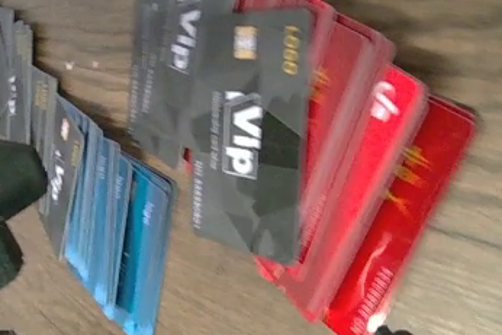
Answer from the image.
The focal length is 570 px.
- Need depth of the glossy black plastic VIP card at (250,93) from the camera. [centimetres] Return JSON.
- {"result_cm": 20.0}
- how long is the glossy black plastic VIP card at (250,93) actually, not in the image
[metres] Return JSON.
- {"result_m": 0.086}
